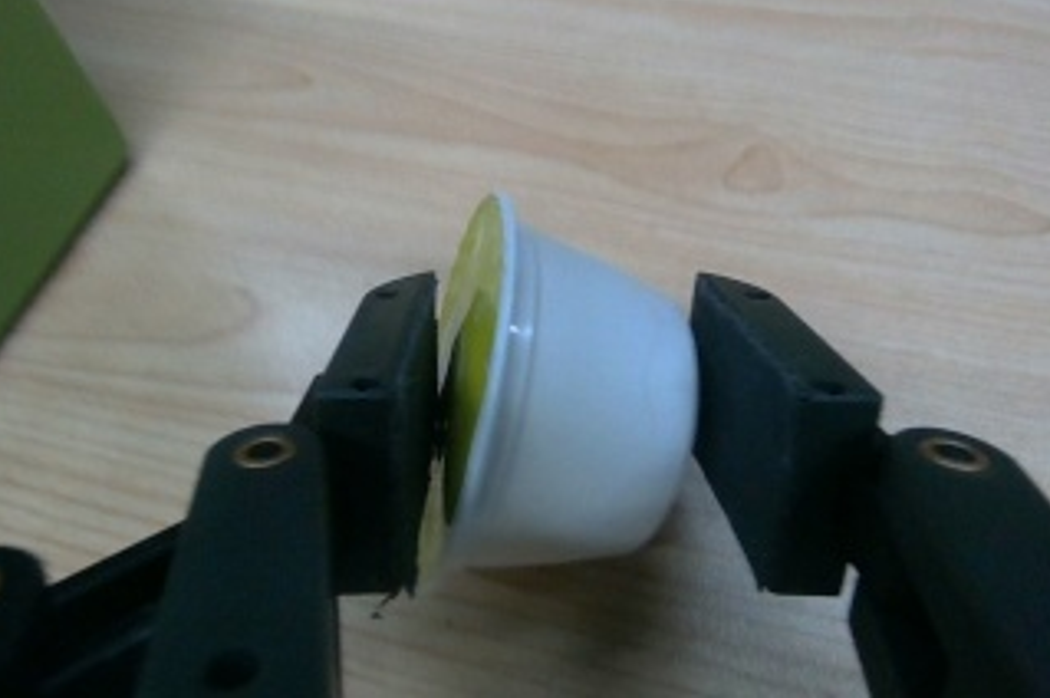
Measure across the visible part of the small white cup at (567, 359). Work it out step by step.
Physical span ≈ 3.8 cm
Edges: (552, 560), (576, 251)
Apparent span = √((576 - 552)² + (560 - 251)²) = 310 px
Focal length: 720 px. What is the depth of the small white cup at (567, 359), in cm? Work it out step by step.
Distance from the camera = focal length · physical span / apparent span = 720 · 3.8 / 310 = 8.8 cm
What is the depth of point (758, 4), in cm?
18.4
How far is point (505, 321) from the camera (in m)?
0.081
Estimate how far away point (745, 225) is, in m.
0.145
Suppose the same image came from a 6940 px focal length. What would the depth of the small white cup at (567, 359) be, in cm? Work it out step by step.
Distance from the camera = focal length · physical span / apparent span = 6940 · 3.8 / 310 = 85.1 cm
